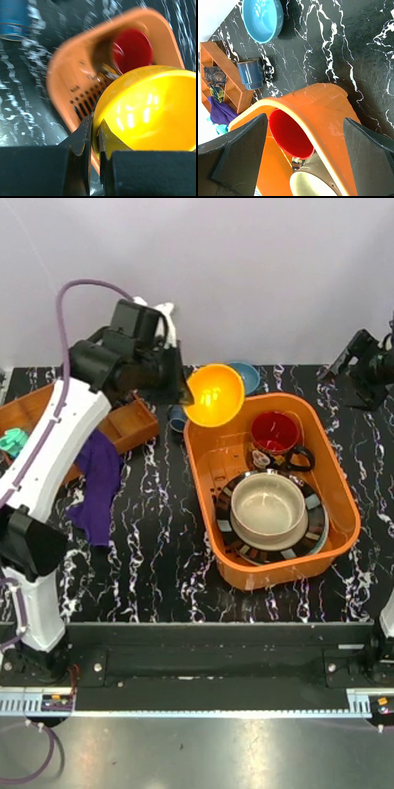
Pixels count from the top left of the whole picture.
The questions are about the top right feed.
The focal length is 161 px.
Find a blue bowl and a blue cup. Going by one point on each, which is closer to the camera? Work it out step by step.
Blue bowl: at (262, 18), depth ≈ 38.8 cm
Blue cup: at (250, 74), depth ≈ 43.7 cm
Compare the depths: 38.8 < 43.7
Closer: blue bowl
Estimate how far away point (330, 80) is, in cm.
35.2
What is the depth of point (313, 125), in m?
0.21
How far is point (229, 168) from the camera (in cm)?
7.8
